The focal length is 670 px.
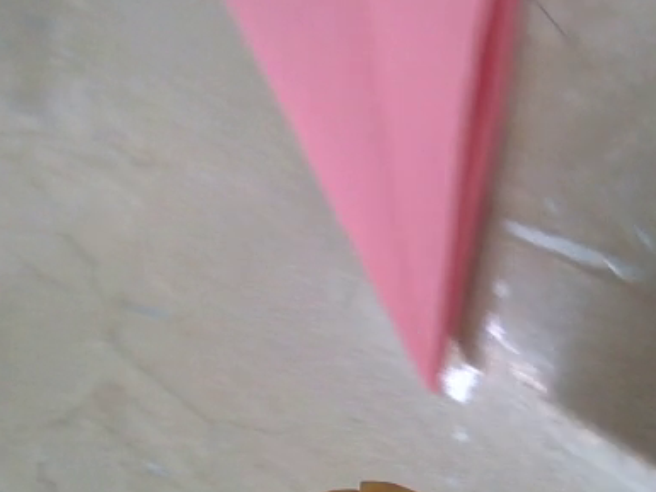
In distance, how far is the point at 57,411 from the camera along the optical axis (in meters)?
0.228

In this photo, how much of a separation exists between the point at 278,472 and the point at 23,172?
0.419 feet

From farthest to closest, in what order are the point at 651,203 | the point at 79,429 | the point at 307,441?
the point at 79,429, the point at 307,441, the point at 651,203

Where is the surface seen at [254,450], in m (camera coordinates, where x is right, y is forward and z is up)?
(-0.018, 0.162, -0.050)

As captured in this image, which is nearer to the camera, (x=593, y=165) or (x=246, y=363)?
(x=593, y=165)

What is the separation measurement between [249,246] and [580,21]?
0.084 metres

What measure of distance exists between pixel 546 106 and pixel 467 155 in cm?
1.6

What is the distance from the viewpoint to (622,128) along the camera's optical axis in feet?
0.316

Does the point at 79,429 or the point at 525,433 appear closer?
the point at 525,433

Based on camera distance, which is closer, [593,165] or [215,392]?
[593,165]

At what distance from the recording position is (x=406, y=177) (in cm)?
12.2

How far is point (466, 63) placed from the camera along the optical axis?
111mm

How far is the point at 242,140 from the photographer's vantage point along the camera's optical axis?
0.149 metres

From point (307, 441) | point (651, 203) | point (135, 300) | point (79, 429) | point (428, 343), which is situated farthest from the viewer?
point (79, 429)

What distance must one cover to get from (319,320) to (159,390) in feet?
0.220

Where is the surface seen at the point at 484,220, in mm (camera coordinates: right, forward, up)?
(27, 113, 4)

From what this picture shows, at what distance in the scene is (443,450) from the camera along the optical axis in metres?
0.126

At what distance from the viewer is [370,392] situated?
135 mm

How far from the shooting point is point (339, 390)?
0.462ft

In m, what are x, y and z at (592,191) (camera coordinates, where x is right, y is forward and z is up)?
(0.040, 0.100, 0.008)

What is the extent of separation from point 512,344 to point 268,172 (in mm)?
63

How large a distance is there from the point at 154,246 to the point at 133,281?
0.016 meters

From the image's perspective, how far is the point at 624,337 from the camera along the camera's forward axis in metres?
0.100
